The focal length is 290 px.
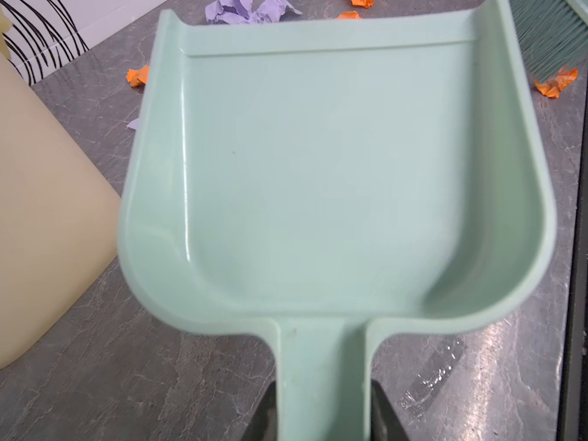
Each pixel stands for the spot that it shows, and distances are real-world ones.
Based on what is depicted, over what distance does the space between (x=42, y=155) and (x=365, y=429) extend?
25.2cm

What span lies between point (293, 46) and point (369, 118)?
0.047 metres

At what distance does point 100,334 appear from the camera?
26.5cm

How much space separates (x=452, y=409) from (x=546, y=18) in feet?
1.352

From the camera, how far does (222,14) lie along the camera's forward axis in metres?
0.488

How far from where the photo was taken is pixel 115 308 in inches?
10.85

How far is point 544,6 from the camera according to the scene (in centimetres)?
31.2

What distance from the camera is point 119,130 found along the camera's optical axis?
401 millimetres

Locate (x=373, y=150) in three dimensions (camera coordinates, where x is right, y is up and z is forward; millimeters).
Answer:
(34, 27, 120)

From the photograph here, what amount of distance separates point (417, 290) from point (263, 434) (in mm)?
71

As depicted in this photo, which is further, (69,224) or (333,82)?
(69,224)

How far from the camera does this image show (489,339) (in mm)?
223

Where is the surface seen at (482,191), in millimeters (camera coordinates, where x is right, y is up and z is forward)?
(74, 11, 107)

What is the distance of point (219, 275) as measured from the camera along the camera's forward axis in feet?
0.402

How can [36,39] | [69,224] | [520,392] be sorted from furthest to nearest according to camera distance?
[36,39], [69,224], [520,392]

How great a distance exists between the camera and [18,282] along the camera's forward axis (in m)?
0.228

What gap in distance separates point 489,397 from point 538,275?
19.1cm

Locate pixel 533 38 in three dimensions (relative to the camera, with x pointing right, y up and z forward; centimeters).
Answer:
(29.3, 20.8, 32.8)

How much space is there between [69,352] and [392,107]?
30.3cm

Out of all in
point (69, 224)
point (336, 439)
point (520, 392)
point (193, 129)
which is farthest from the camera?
point (69, 224)

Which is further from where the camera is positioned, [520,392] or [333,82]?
[520,392]

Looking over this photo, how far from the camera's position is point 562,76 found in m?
0.343
